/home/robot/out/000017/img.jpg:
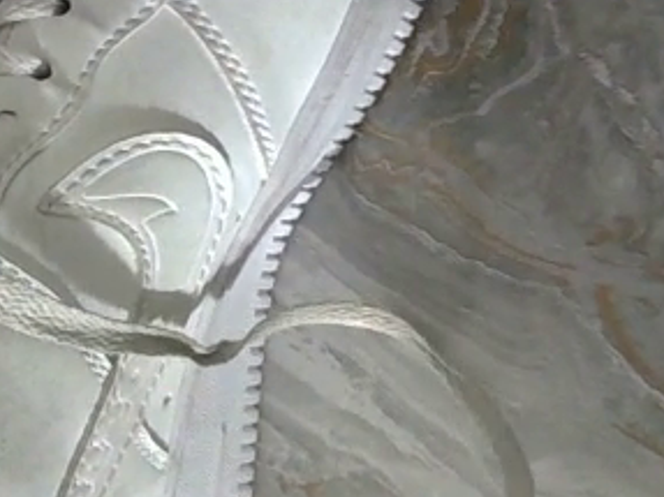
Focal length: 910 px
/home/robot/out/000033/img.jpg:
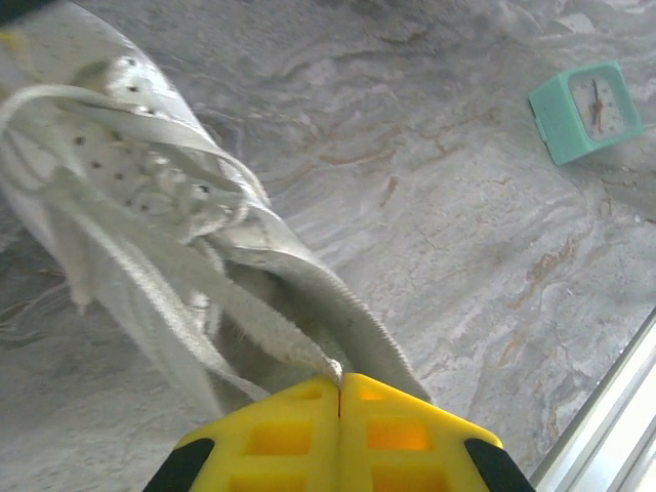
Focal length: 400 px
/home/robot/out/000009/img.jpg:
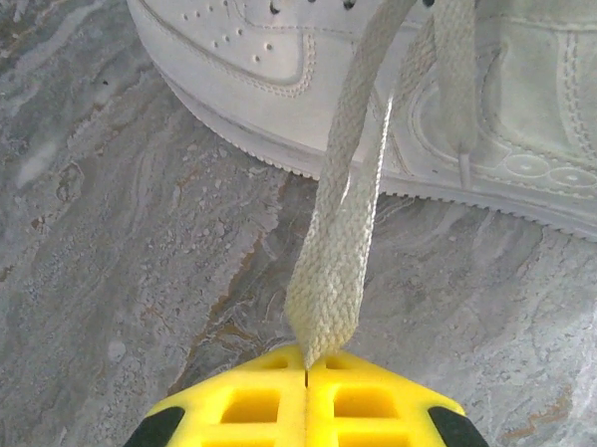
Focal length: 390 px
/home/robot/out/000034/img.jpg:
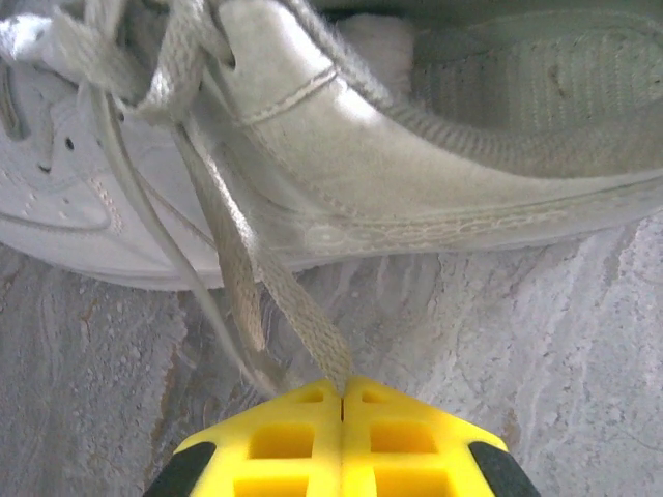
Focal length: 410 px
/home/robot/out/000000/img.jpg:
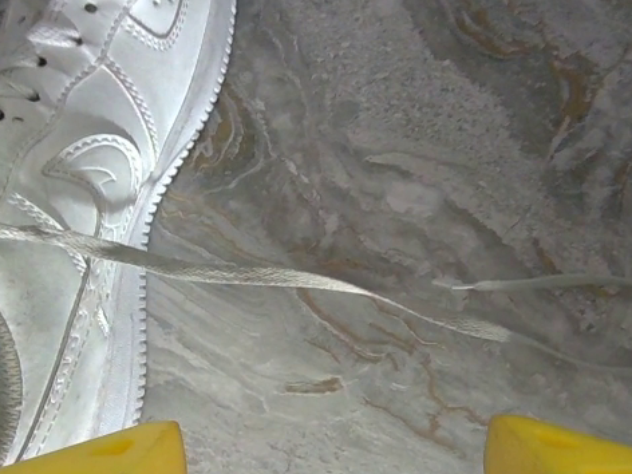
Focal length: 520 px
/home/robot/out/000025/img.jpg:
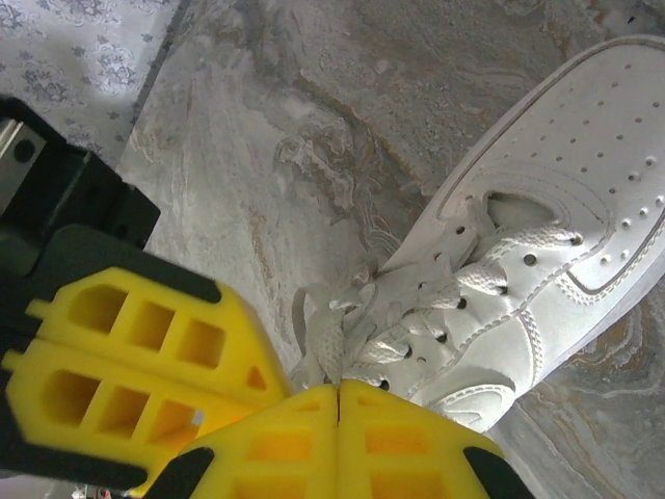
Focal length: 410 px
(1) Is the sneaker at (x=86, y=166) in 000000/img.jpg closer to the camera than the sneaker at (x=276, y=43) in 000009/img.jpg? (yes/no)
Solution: No.
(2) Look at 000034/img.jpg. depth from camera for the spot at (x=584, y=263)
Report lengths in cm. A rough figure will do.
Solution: ~15 cm.
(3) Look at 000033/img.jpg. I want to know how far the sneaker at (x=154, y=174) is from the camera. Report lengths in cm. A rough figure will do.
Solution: ~14 cm.
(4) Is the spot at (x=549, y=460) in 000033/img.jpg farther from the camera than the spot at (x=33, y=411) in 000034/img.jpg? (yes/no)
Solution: Yes.
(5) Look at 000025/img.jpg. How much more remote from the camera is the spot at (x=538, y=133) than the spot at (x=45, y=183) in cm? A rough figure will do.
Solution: ~3 cm.
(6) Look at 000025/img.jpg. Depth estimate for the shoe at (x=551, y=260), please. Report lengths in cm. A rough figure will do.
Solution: ~13 cm.
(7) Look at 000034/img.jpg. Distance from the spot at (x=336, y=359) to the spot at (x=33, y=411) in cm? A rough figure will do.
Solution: ~20 cm.
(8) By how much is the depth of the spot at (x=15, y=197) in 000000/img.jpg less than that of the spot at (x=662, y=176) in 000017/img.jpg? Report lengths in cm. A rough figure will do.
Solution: 3 cm.
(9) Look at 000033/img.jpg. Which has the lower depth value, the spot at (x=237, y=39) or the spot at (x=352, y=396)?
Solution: The spot at (x=352, y=396).
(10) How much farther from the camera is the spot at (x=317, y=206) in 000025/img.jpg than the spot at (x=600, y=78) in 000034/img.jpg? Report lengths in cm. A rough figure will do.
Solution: 17 cm.
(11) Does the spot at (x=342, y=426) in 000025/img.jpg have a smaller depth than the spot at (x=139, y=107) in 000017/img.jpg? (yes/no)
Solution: Yes.
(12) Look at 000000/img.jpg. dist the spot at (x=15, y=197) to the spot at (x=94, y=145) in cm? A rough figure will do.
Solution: ~3 cm.
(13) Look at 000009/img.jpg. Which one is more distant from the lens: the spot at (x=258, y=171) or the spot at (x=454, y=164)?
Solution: The spot at (x=258, y=171).
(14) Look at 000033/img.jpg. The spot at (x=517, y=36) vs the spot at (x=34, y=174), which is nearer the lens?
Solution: The spot at (x=34, y=174).
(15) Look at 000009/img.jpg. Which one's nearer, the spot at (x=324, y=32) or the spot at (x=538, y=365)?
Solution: The spot at (x=324, y=32).
